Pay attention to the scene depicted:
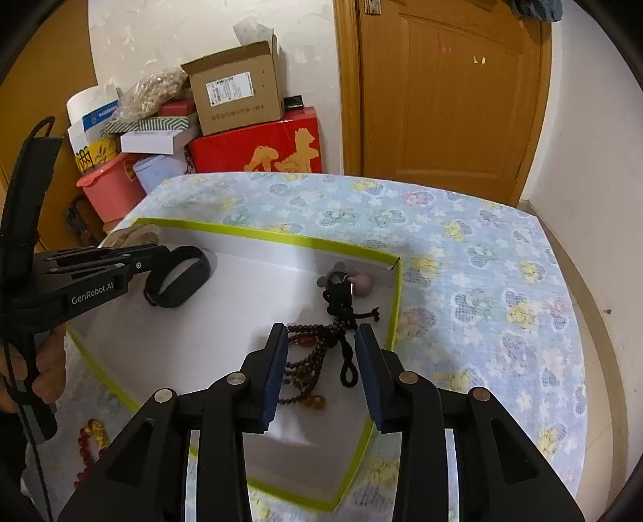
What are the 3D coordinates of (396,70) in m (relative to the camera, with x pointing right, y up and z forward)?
(0.243, 0.630, 0.569)

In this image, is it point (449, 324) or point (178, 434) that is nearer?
point (178, 434)

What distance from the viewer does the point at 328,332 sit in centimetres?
14.6

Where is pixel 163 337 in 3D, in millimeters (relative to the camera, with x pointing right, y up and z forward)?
(-122, -54, 160)

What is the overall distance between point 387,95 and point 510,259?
2.369 feet

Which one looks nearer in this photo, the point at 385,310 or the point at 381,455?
the point at 381,455

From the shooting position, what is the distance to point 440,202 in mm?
246

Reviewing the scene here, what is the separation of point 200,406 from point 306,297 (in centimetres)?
11.8

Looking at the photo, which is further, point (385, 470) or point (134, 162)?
point (134, 162)

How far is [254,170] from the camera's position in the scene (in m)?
0.707

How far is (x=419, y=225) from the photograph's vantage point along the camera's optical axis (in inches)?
8.76

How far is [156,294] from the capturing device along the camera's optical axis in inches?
6.87

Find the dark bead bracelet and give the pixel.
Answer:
[309, 361]

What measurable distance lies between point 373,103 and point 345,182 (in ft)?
1.979

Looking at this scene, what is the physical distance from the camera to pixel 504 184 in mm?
876

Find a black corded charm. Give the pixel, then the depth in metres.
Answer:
[341, 305], 0.153 metres

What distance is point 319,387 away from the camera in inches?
5.24

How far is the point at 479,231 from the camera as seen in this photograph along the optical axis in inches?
8.33
